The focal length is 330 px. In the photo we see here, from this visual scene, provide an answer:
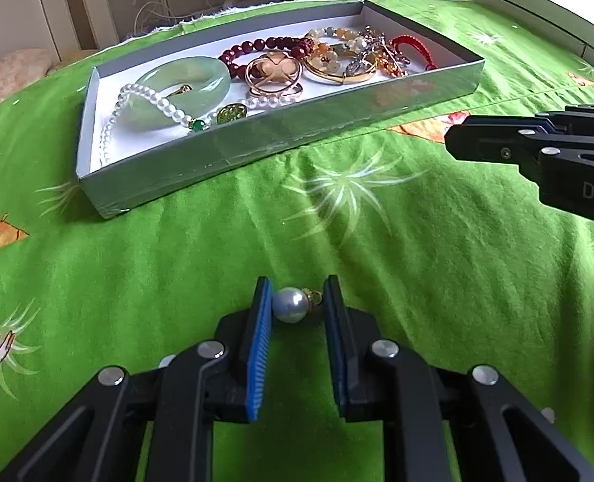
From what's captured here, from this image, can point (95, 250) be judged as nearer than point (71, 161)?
Yes

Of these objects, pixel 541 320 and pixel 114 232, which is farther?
pixel 114 232

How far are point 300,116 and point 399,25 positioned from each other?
19.9cm

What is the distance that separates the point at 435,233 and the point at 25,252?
23.1 centimetres

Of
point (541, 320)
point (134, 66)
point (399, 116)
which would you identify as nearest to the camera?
point (541, 320)

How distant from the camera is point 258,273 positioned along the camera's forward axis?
14.3 centimetres

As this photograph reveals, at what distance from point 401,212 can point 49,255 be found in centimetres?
19.4

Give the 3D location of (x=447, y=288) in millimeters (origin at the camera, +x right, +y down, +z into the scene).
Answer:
(66, 22, 134)

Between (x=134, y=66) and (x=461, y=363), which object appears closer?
(x=461, y=363)

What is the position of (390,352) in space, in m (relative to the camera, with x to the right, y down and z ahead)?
(0.023, 0.029, 0.078)

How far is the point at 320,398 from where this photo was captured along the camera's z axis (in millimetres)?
112

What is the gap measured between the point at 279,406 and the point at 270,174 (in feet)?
0.383

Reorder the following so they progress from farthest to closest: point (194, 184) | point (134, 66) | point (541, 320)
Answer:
1. point (134, 66)
2. point (194, 184)
3. point (541, 320)

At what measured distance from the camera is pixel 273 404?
0.366ft

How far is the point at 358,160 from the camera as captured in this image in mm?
180

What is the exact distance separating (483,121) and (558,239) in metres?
0.080

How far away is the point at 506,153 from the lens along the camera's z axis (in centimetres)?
12.2

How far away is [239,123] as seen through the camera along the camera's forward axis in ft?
0.506

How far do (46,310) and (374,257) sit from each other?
6.49 inches

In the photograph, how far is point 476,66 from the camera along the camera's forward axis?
0.200 m

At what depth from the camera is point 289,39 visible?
25.6 centimetres

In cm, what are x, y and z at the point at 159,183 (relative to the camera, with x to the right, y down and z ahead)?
(-7.2, -2.9, 16.0)

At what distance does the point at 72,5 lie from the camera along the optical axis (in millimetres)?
614
